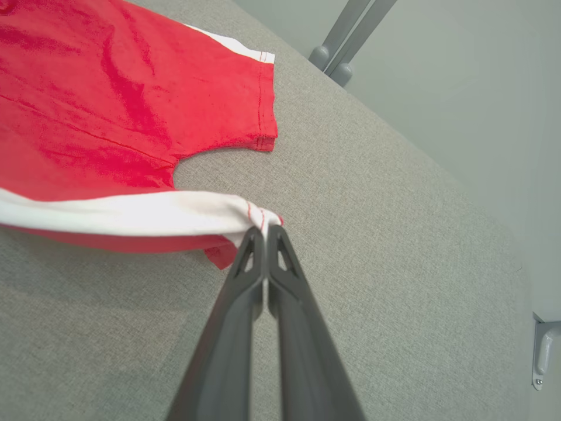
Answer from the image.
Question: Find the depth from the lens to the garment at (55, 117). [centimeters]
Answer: 21.8 cm

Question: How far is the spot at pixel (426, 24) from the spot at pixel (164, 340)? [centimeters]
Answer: 67.8 cm

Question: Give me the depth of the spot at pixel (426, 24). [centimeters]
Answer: 56.0 cm

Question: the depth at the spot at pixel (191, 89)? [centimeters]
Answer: 28.2 cm

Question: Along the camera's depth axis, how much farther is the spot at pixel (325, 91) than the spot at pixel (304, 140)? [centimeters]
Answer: 7.3 cm

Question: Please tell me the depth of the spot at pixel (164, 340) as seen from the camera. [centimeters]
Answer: 20.8 cm

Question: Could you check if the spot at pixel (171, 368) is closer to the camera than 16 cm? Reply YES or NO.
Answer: NO

